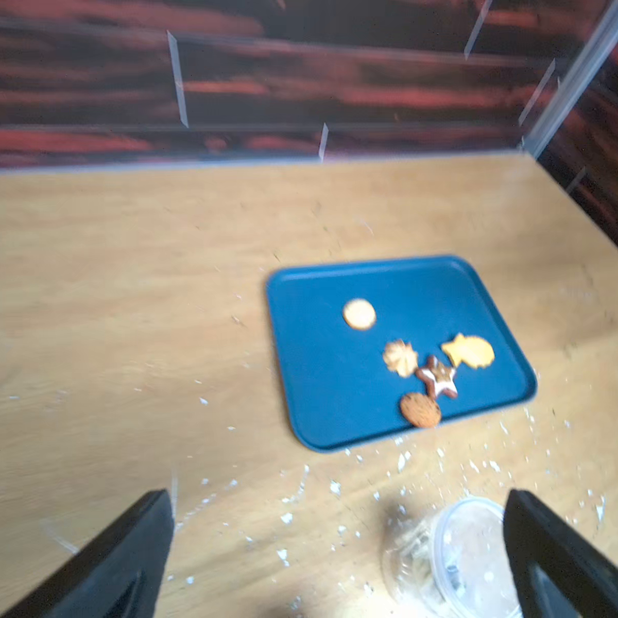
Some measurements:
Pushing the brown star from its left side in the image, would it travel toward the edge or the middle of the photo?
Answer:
the edge
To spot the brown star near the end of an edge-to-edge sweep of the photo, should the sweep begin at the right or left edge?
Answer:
left
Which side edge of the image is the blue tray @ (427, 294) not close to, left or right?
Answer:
left
